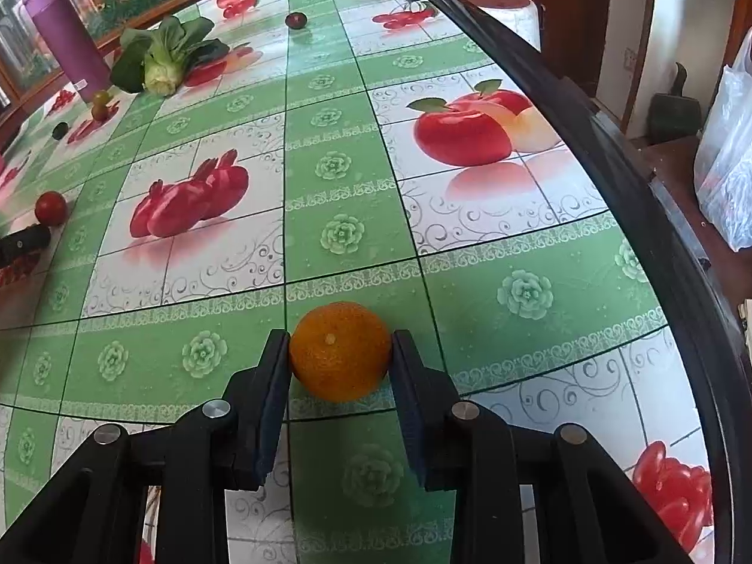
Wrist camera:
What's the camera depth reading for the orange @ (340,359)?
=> Roughly 10.3 centimetres from the viewpoint.
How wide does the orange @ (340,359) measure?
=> It measures about 3.1 centimetres.
